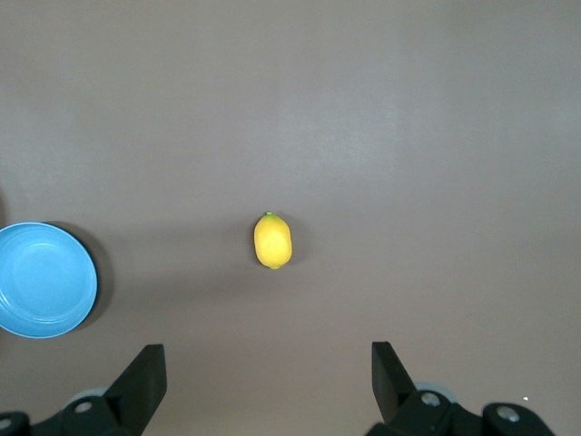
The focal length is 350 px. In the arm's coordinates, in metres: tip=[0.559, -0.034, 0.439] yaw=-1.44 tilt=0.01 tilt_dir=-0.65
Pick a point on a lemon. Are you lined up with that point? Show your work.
Lemon: pixel (273, 244)
Spot straight below the gripper: (281, 231)
Offset right in the picture: about -0.012 m
Offset up in the picture: about -0.020 m
Picture right, in the arm's axes = (cos(yaw), sin(yaw)) = (cos(-1.44), sin(-1.44)) = (0.130, -0.991)
Picture up, in the arm's axes = (-sin(yaw), cos(yaw)) = (0.991, 0.130)
Move = offset right * picture right + offset up * picture up = -0.012 * (0.130, -0.991) + (-0.020) * (0.991, 0.130) = (-0.021, 0.009) m
Target = tip + move = (0.559, -0.034) + (-0.021, 0.009) = (0.538, -0.025) m
Length of the move = sqrt((-0.021)^2 + 0.009^2) = 0.023 m
Lined up (within 0.02 m)? 0.023 >= 0.02, so no
